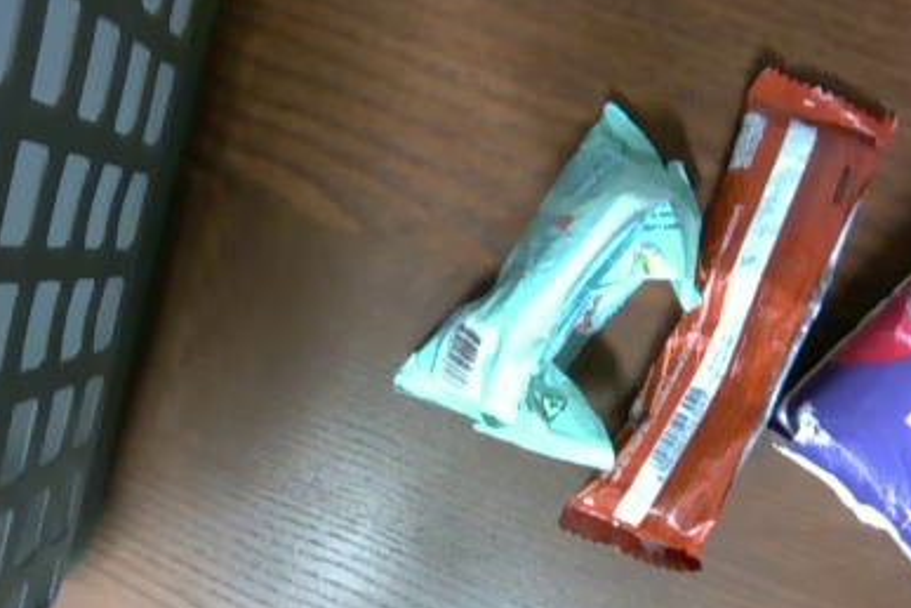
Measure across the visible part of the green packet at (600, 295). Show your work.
Actual size ~ 10.7 cm
Opposite edges: (492, 435), (689, 182)
Apparent size = sqrt((689 - 492)**2 + (435 - 182)**2) = 321 px
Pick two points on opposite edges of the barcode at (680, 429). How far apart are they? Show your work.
Actual size ~ 3.2 cm
Opposite edges: (657, 471), (703, 389)
Apparent size = sqrt((703 - 657)**2 + (471 - 389)**2) = 94 px
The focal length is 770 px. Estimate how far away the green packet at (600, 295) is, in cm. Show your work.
Distance from the camera = focal length * actual size / apparent size = 770 * 10.7 / 321 = 25.7 cm
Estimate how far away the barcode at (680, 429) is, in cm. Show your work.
Distance from the camera = focal length * actual size / apparent size = 770 * 3.2 / 94 = 26.2 cm
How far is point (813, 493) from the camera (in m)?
0.29
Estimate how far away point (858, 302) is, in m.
0.27
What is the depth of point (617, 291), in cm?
26.4
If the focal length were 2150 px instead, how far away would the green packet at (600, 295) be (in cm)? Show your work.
Distance from the camera = focal length * actual size / apparent size = 2150 * 10.7 / 321 = 71.7 cm
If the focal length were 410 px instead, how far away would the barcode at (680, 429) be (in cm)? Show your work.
Distance from the camera = focal length * actual size / apparent size = 410 * 3.2 / 94 = 14.0 cm
